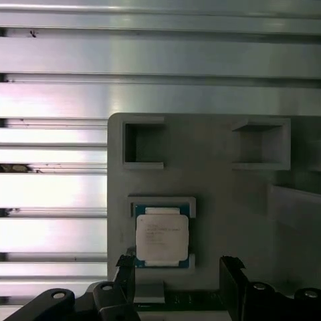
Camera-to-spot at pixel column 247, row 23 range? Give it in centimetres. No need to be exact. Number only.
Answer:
23
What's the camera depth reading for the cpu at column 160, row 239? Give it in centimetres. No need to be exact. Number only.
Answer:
21
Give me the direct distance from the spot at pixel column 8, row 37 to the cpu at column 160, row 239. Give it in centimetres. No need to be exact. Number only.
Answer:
22
